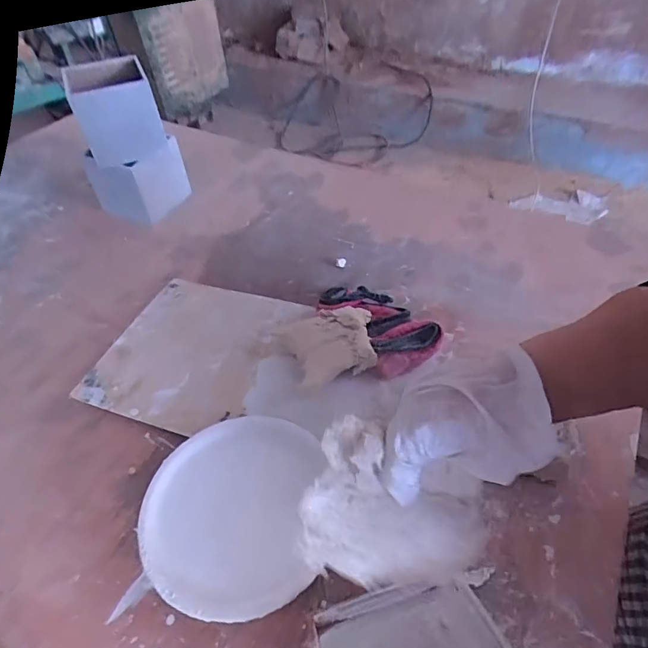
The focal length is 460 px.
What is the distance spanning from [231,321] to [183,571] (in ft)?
1.08

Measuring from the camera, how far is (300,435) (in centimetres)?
44.7

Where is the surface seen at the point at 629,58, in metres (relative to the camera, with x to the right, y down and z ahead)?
(1.165, -1.012, 1.746)

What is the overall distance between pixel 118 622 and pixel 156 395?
232 mm

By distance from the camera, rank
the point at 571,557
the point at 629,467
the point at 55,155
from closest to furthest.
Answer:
the point at 571,557
the point at 629,467
the point at 55,155

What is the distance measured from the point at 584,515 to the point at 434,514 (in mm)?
229

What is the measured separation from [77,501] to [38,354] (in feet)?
0.74

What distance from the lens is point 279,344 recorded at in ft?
1.93

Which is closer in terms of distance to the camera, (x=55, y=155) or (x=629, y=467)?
(x=629, y=467)

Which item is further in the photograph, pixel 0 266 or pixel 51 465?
pixel 0 266

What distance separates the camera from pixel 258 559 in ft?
1.23

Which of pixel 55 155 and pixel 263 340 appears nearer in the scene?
pixel 263 340

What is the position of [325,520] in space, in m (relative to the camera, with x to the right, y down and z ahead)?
(0.001, 0.116, 0.269)

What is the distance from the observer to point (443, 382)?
0.26m

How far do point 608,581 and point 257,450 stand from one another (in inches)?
13.03

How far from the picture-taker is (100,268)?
750 millimetres

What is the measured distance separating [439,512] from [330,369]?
0.25 meters

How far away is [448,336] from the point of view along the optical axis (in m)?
0.59

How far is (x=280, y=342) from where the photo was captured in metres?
0.59

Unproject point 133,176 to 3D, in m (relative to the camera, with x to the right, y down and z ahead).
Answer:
(-0.306, -0.237, 0.742)

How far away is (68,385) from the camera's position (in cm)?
56.3

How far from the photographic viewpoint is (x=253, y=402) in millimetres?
534

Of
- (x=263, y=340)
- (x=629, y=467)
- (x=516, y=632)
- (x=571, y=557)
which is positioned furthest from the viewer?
(x=263, y=340)
